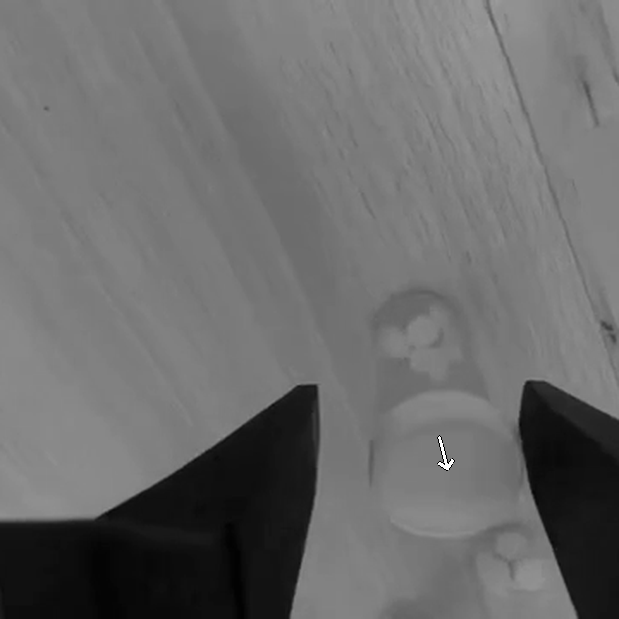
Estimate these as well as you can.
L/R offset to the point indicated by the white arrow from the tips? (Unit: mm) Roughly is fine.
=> 4 mm right
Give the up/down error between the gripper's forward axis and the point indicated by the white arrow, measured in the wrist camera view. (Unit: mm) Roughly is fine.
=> 4 mm down
